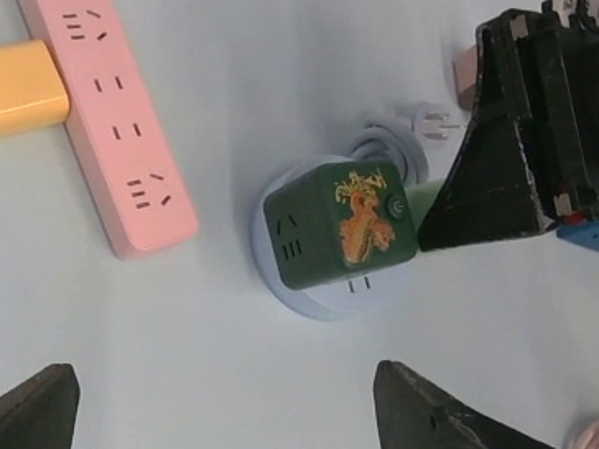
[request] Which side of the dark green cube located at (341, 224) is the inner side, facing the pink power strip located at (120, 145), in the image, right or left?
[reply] left
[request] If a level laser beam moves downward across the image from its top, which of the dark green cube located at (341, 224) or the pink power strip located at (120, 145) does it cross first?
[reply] the pink power strip
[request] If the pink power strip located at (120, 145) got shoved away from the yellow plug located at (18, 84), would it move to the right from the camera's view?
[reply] yes
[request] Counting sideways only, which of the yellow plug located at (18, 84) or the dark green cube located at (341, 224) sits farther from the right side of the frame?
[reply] the yellow plug
